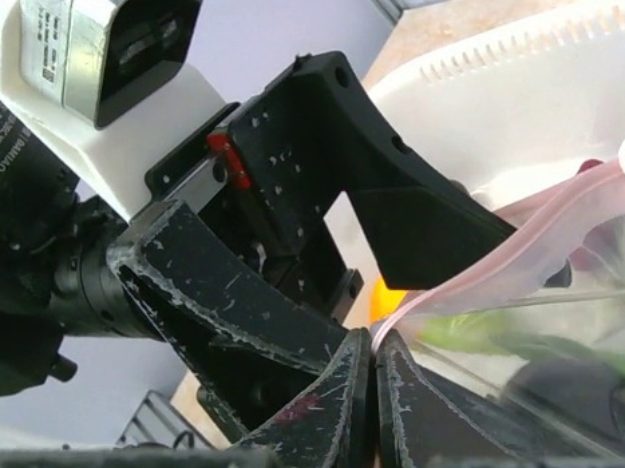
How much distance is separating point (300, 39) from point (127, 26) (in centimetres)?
81.6

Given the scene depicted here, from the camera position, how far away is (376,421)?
0.11 metres

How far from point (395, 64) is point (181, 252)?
788 mm

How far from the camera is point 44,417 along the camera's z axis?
79.1cm

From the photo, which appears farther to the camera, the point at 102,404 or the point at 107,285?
the point at 102,404

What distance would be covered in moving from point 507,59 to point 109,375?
66.3 centimetres

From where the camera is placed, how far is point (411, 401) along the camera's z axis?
93 mm

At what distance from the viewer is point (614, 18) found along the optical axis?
381mm

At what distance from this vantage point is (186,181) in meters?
0.17

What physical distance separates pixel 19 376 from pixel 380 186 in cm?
17.1

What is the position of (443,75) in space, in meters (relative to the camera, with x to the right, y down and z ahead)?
(0.117, -0.140, 0.506)

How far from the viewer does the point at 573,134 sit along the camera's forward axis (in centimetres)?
48.4

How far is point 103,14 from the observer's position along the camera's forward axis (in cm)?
13.8

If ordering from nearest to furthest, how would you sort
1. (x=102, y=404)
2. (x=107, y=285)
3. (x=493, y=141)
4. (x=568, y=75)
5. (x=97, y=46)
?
(x=97, y=46)
(x=107, y=285)
(x=568, y=75)
(x=493, y=141)
(x=102, y=404)

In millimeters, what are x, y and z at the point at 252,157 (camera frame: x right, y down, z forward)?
(-18, -24, 187)

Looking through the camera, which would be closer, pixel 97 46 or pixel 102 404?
pixel 97 46

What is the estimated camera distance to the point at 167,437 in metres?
0.76

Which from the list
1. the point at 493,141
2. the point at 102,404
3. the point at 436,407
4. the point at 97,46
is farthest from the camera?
the point at 102,404

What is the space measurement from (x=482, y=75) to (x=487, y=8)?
352 mm

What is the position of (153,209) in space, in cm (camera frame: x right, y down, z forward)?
(-3.9, -0.6, 15.1)

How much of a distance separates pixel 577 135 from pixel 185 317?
43.9 centimetres

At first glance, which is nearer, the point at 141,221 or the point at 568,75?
the point at 141,221

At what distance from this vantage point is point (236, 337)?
0.14 metres
